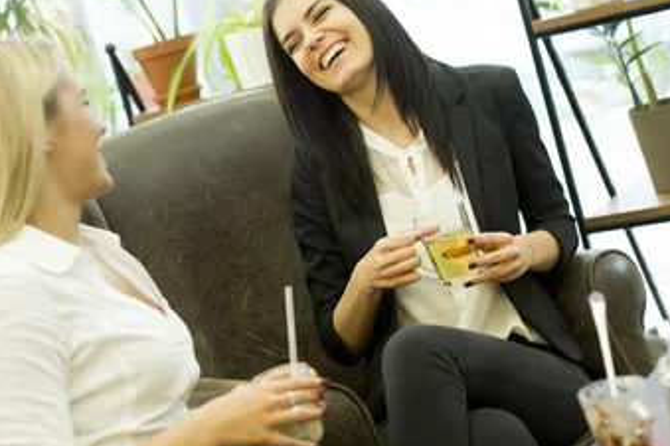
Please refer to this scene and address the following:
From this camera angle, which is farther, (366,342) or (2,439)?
(366,342)

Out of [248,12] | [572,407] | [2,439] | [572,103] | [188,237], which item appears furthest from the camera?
[248,12]

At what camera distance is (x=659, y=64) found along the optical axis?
355cm

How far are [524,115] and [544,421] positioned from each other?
61 centimetres

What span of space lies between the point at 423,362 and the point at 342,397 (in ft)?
0.68

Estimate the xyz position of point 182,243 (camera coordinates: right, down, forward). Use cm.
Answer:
(-30, 4, 272)

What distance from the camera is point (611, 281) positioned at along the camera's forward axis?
246 cm

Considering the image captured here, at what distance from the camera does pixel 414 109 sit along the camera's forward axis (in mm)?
2542

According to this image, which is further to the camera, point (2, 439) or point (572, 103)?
point (572, 103)

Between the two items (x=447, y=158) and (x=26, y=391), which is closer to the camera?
(x=26, y=391)

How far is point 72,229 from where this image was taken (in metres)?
1.93

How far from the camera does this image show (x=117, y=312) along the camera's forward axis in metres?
1.86

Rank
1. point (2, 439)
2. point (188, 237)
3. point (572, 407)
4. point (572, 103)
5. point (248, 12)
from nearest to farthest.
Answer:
point (2, 439), point (572, 407), point (188, 237), point (572, 103), point (248, 12)

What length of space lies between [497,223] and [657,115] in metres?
0.67

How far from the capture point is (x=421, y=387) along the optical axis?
211 centimetres

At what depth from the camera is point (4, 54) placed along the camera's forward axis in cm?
181

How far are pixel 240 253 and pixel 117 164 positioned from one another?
0.30 m

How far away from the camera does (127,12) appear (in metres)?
4.38

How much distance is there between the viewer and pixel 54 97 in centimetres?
184

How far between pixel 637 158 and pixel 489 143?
1329mm

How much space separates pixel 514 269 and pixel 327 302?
37cm

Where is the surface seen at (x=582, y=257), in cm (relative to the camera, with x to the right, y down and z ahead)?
(45, 6, 254)

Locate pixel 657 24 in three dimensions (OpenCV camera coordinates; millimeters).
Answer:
(826, -511, 3535)
